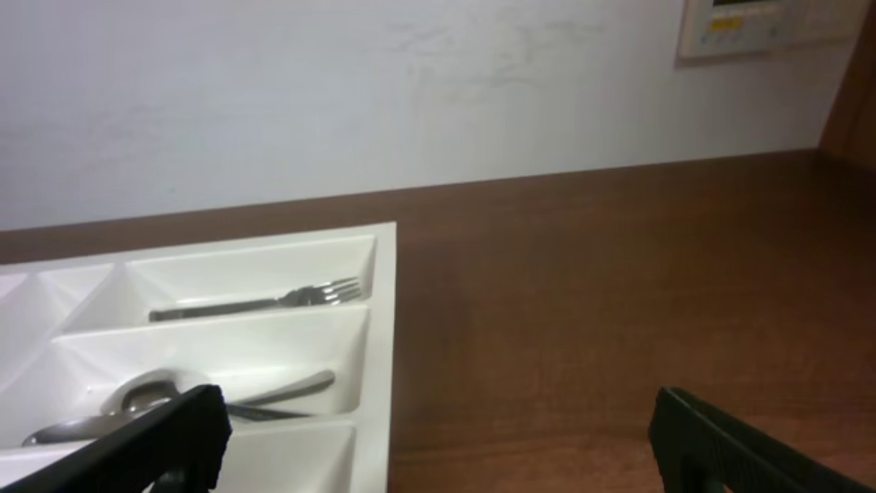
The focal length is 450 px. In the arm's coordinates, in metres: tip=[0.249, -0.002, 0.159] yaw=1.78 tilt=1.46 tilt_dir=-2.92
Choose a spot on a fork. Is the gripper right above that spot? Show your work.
Fork: pixel (338, 292)
Where the gripper would land: below the picture
Offset right in the picture ≈ -0.108 m
Offset up in the picture ≈ 0.274 m
Picture right, in the arm's axes = (cos(yaw), sin(yaw)) = (cos(1.78), sin(1.78)) = (-0.208, 0.978)
Picture up, in the arm's axes = (-sin(yaw), cos(yaw)) = (-0.978, -0.208)
Move = offset right · picture right + offset up · picture up = -0.108 · (-0.208, 0.978) + 0.274 · (-0.978, -0.208) = (-0.246, -0.163) m
Goal = tip + move = (0.249, -0.002) + (-0.246, -0.163) = (0.003, -0.165) m
Length of the move = √((-0.246)² + (-0.163)²) = 0.295 m
Lined up (within 0.02 m)? 0.295 ≥ 0.02, so no
